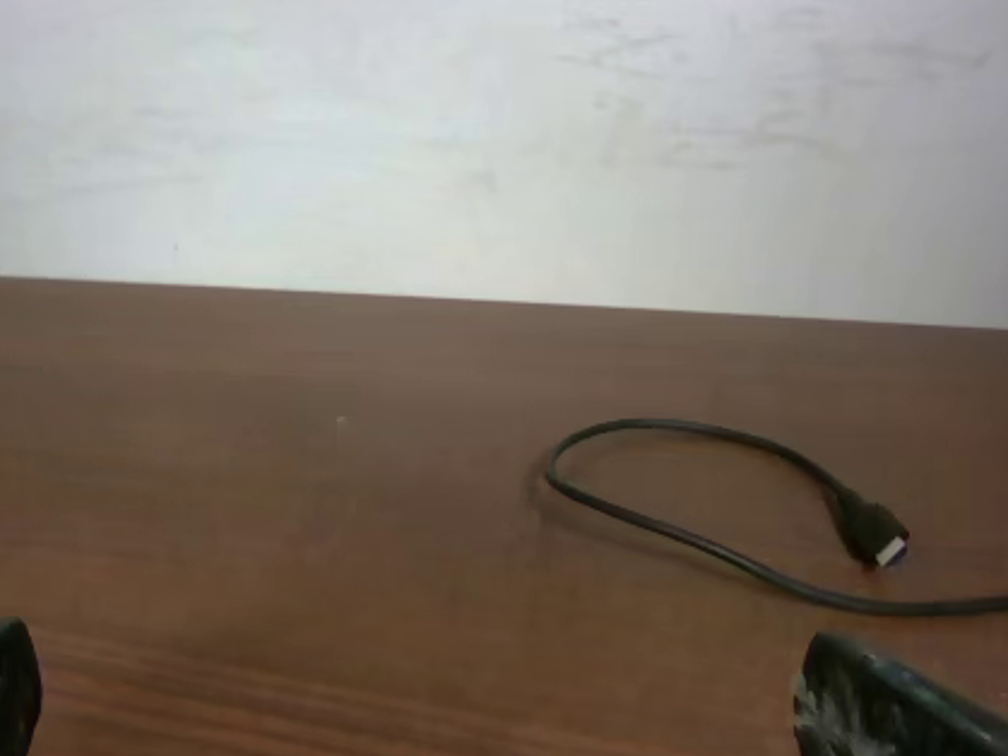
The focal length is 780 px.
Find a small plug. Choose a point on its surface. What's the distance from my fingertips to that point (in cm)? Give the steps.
Where the fingertips would meet: pixel (425, 678), depth ~ 9.5 cm
Small plug: pixel (874, 535), depth ~ 35.7 cm
Ahead = object depth - fingertip depth = 35.7 - 9.5 = 26.2 cm
Right of the fingertips ~ 20.6 cm
Down from the fingertips ~ 3.2 cm
Total distance = sqrt(ahead**2 + right**2 + down**2) = sqrt(26.2**2 + 20.6**2 + 3.2**2) = 33.5 cm
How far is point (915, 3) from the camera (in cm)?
48.3
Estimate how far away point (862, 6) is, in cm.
48.9
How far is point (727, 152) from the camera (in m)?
0.548
